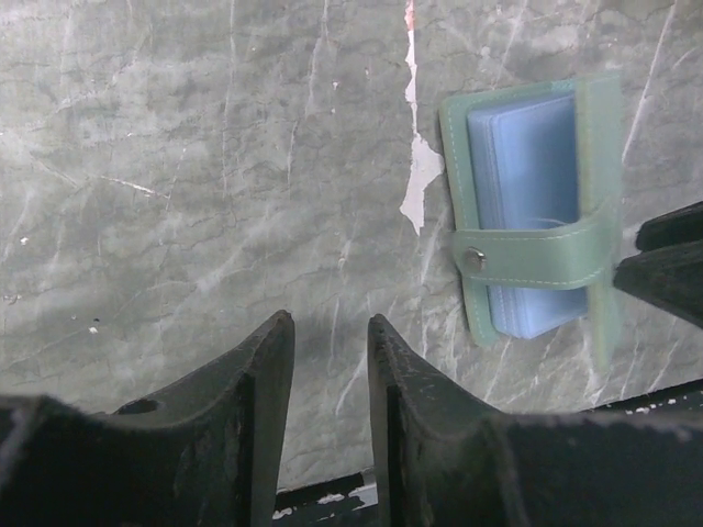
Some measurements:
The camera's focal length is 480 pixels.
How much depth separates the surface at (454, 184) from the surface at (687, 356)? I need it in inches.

2.9 inches

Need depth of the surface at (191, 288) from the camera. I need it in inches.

6.7 inches

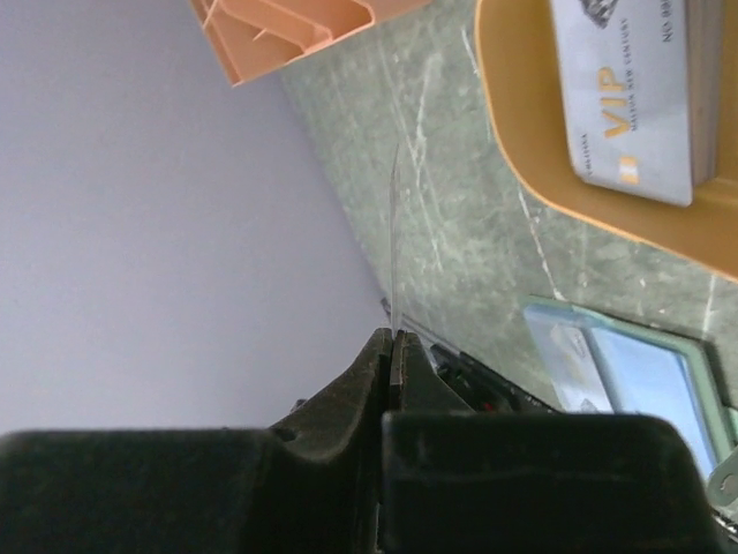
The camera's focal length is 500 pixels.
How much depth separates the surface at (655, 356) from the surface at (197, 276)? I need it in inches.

20.3 inches

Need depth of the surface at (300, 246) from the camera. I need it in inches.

31.8 inches

